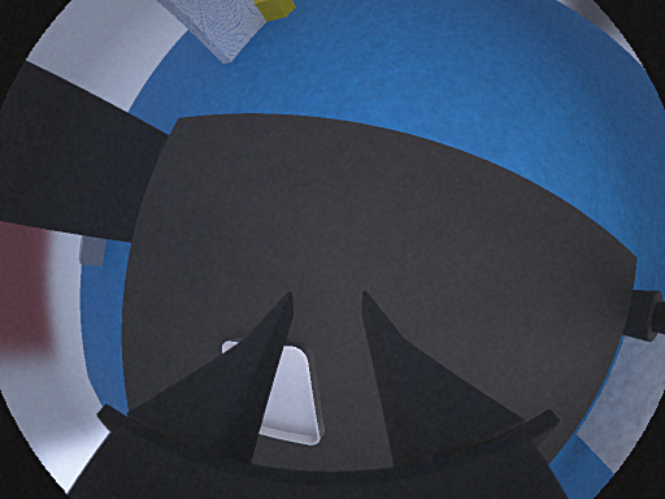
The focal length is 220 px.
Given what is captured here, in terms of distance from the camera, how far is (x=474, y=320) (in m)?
0.196

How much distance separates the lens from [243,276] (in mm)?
277

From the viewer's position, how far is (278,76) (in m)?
1.126

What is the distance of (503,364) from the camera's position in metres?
0.178

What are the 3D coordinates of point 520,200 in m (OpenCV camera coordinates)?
(0.215, -0.056, 0.190)

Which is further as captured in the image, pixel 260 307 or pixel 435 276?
pixel 260 307

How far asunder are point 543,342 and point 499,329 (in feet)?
0.243

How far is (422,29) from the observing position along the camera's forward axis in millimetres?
884

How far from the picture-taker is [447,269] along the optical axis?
0.210 m

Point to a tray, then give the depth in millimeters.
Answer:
(292, 396), 239 millimeters

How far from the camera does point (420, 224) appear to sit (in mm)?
222

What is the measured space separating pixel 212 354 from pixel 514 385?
0.416m

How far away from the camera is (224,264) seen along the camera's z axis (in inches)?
11.34

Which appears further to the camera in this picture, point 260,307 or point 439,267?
point 260,307

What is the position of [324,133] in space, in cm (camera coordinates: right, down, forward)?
(-1.1, -15.1, 26.5)

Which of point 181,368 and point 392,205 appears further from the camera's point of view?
point 181,368

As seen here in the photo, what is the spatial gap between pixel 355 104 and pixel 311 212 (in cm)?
97.7

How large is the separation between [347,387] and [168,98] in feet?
9.649
